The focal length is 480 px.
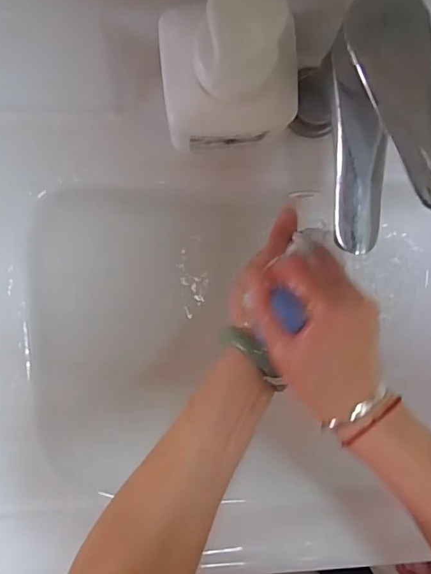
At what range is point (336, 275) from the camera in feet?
1.019

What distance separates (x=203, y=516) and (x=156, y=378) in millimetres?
198

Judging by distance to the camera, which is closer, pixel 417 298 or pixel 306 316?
pixel 306 316

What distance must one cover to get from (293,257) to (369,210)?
5.6 centimetres

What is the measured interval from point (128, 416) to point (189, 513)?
0.603 feet

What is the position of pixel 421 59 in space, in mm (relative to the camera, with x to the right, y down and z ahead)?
(103, -113, 247)

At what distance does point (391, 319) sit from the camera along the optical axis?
0.533 m

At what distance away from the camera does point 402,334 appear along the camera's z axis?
529 millimetres

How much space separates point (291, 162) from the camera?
1.369ft

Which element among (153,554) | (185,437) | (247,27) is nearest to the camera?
(247,27)

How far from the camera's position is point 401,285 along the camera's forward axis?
0.526 metres

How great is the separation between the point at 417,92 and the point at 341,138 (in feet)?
0.173

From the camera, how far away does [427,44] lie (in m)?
0.247

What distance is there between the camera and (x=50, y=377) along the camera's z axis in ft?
1.417

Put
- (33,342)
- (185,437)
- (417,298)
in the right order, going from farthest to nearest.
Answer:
(417,298) → (33,342) → (185,437)

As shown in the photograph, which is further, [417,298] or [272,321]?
[417,298]

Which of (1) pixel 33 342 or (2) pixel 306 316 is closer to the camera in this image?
(2) pixel 306 316

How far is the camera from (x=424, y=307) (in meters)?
0.520

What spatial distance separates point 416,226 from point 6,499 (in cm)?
47.9

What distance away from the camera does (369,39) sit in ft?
0.812

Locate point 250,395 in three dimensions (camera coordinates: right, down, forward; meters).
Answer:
(0.025, 0.080, 0.348)

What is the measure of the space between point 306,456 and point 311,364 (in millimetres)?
194

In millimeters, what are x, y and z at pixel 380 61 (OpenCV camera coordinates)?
(83, -112, 248)
